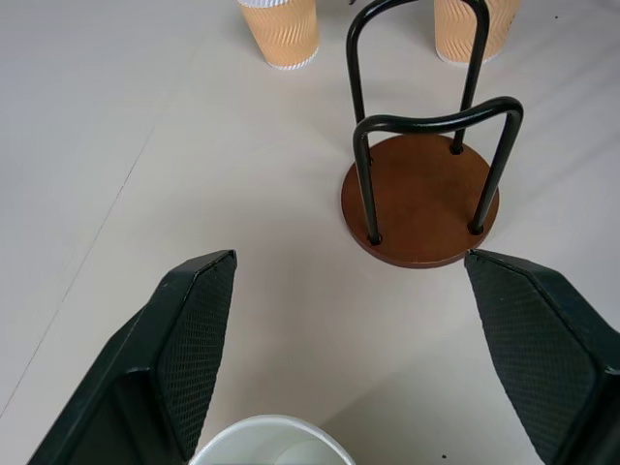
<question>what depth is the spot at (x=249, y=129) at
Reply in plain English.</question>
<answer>32.7 cm or so.</answer>
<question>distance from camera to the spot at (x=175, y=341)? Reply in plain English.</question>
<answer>It's about 6.6 cm away.</answer>
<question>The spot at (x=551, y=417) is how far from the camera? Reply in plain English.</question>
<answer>6.9 cm or so.</answer>
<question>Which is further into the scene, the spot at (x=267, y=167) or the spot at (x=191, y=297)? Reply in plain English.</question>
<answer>It's the spot at (x=267, y=167).</answer>
